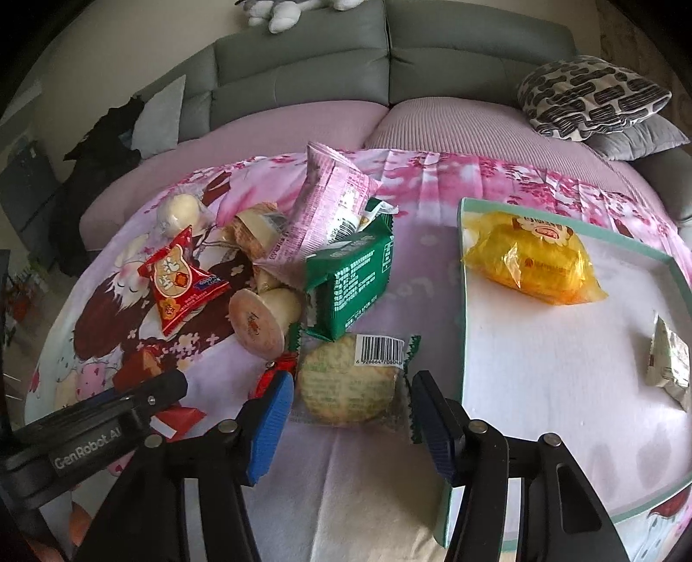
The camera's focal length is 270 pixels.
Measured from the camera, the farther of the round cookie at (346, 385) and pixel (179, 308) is pixel (179, 308).
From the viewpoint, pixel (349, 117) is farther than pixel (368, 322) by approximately 38.0 cm.
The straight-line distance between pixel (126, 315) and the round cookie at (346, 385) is 24.8 cm.
